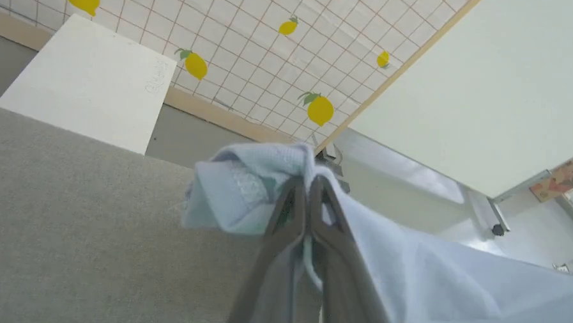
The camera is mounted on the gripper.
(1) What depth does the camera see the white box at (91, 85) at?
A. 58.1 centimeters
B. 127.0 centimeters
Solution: A. 58.1 centimeters
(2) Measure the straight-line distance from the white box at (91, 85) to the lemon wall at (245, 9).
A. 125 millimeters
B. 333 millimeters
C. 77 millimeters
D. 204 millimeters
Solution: B. 333 millimeters
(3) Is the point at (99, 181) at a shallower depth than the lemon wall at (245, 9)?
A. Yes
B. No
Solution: A. Yes
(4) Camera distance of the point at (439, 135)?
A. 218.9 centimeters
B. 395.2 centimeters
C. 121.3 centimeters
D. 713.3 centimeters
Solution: C. 121.3 centimeters
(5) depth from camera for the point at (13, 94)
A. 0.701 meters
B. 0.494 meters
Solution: B. 0.494 meters
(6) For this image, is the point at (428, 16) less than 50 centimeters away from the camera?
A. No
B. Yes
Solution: A. No
